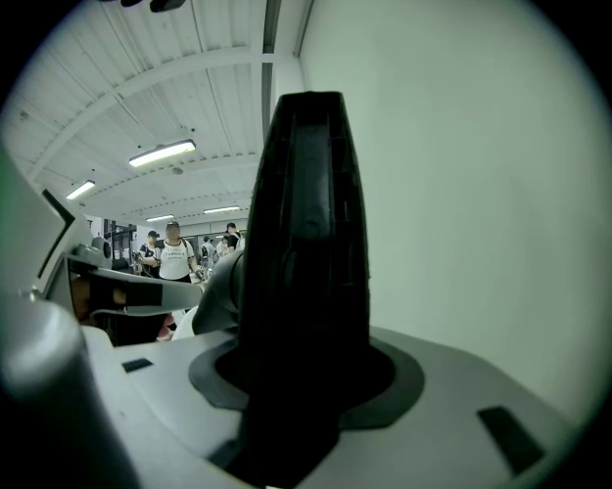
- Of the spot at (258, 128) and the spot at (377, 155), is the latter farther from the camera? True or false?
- False
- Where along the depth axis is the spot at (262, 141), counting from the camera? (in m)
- Estimated at 1.92 m.
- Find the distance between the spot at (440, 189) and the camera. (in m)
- It's 0.17 m away.
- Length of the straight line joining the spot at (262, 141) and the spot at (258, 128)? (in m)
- Roughly 0.20 m.
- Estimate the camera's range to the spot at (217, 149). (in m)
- Roughly 2.04 m.
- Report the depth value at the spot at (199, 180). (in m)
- The camera is 2.84 m from the spot at (199, 180).
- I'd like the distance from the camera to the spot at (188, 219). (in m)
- The spot at (188, 219) sits about 4.10 m away.
